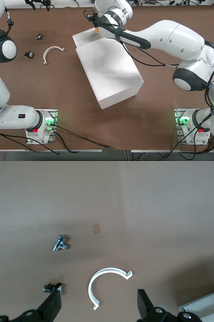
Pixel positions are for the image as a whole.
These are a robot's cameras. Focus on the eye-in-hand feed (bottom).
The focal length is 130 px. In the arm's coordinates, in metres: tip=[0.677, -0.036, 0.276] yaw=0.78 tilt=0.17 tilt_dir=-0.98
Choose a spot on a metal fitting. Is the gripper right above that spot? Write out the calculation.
Metal fitting: pixel (61, 243)
Where the gripper would land: (107, 240)
Gap right in the picture ≈ -0.153 m
Gap up in the picture ≈ -0.003 m
Picture right, in the arm's axes = (cos(yaw), sin(yaw)) = (cos(0.78), sin(0.78)) = (0.711, 0.703)
Picture up, in the arm's axes = (-sin(yaw), cos(yaw)) = (-0.703, 0.711)
Move = gap right · picture right + gap up · picture up = -0.153 · (0.711, 0.703) + (-0.003) · (-0.703, 0.711) = (-0.107, -0.110) m
Goal = tip + move = (0.677, -0.036) + (-0.107, -0.110) = (0.570, -0.146) m
Length of the move = √((-0.107)² + (-0.110)²) = 0.153 m
Lined up (within 0.02 m)? 0.153 ≥ 0.02, so no
